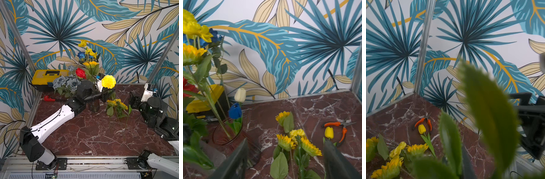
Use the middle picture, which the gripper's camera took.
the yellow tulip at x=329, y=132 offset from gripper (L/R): right by 20 centimeters
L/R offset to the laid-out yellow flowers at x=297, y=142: right by 5 centimeters
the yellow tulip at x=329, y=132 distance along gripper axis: 27 centimeters
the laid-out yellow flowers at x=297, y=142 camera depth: 45 centimeters
